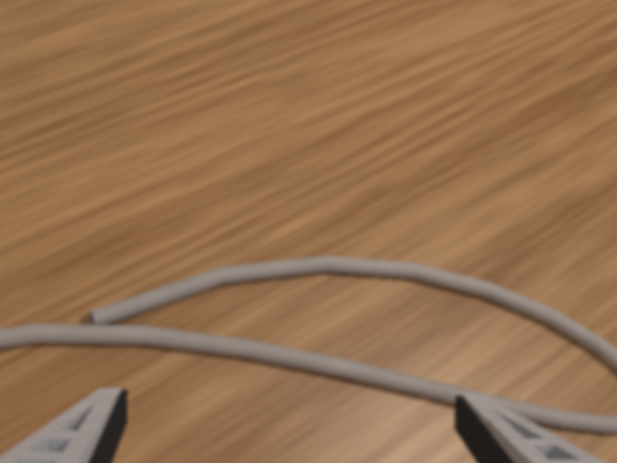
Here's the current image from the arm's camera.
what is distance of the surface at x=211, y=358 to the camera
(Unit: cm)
26.6 cm
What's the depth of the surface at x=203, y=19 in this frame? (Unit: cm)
32.4 cm
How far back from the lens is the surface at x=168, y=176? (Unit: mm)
289 mm
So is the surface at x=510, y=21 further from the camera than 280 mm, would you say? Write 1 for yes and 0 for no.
1
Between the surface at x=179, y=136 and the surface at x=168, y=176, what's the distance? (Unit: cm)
1.8 cm
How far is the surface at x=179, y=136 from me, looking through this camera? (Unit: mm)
297 mm
